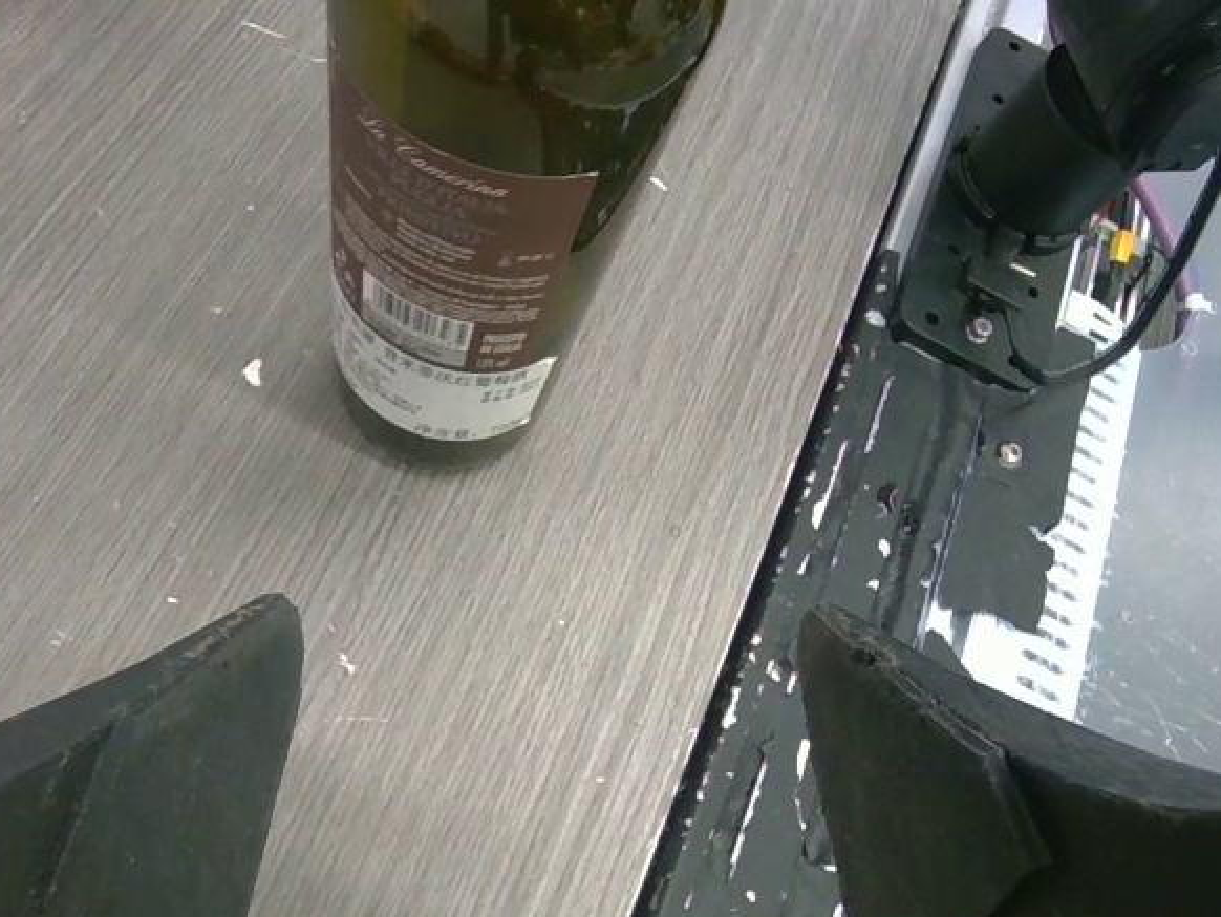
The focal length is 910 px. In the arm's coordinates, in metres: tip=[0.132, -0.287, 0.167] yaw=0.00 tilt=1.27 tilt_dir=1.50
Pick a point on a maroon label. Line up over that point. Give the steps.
Maroon label: pixel (454, 231)
Where the gripper would land: (453, 745)
Gap right in the image ≈ -0.017 m
Gap up in the image ≈ 0.086 m
Image right, in the arm's axes = (cos(yaw), sin(yaw)) = (cos(0.00), sin(0.00)) = (1.000, 0.000)
Image up, in the arm's axes = (-sin(yaw), cos(yaw)) = (0.000, 1.000)
Move = gap right × image right + gap up × image up = -0.017 × (1.000, 0.000) + 0.086 × (0.000, 1.000) = (-0.017, 0.086) m
New position = tip + move = (0.132, -0.287) + (-0.017, 0.086) = (0.115, -0.201) m
Distance to move = √((-0.017)² + 0.086²) = 0.088 m
Lined up to begin with (within 0.02 m)? 0.088 ≥ 0.02, so no
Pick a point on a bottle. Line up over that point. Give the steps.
Bottle: pixel (504, 99)
Where the gripper would land: (453, 745)
Gap right in the image ≈ -0.012 m, after correcting for the viewing angle (in raw pixels, the point is right of the landing spot)
Gap up in the image ≈ 0.086 m
Image right, in the arm's axes = (cos(yaw), sin(yaw)) = (cos(0.00), sin(0.00)) = (1.000, 0.000)
Image up, in the arm's axes = (-sin(yaw), cos(yaw)) = (0.000, 1.000)
Move = gap right × image right + gap up × image up = -0.012 × (1.000, 0.000) + 0.086 × (0.000, 1.000) = (-0.012, 0.086) m
New position = tip + move = (0.132, -0.287) + (-0.012, 0.086) = (0.120, -0.201) m
Distance to move = √((-0.012)² + 0.086²) = 0.087 m
Lined up to begin with (within 0.02 m)? 0.087 ≥ 0.02, so no
